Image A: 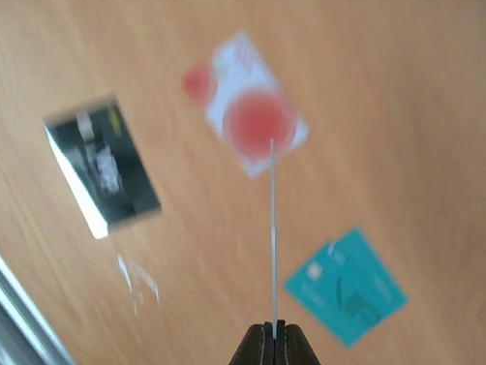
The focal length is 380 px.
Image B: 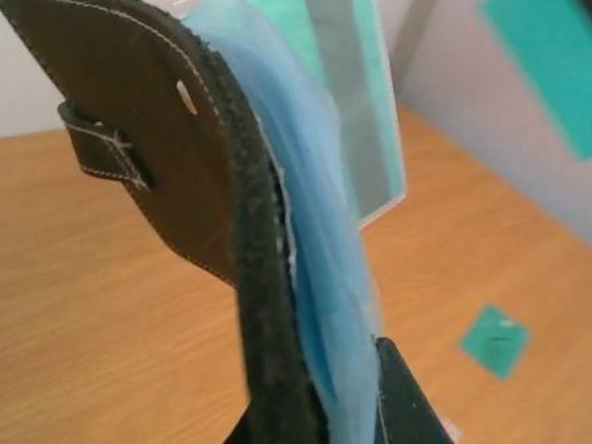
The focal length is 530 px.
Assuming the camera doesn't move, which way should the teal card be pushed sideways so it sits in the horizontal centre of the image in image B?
Left.

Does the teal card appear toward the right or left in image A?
Right.

